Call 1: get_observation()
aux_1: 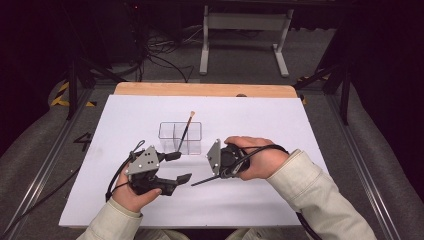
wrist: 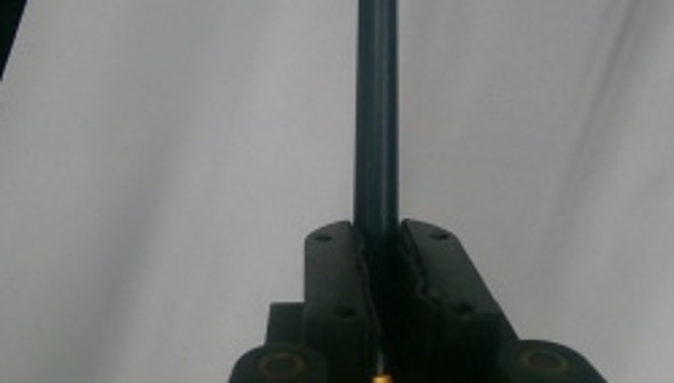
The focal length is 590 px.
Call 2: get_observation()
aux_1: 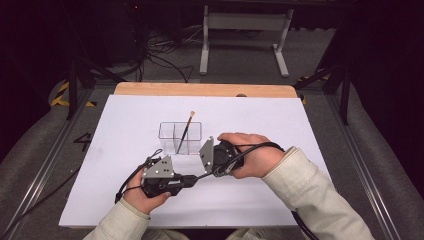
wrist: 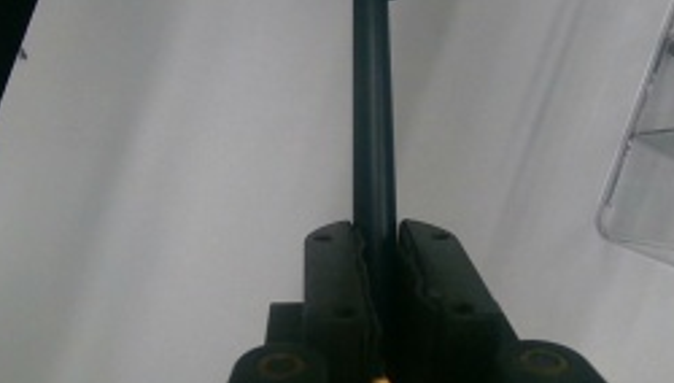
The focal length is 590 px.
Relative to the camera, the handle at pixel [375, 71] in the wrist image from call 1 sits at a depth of 8.8 cm.
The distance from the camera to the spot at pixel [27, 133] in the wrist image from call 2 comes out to 20.0 cm.
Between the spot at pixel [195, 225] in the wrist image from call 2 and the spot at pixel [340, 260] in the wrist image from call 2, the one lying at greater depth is the spot at pixel [195, 225] in the wrist image from call 2.
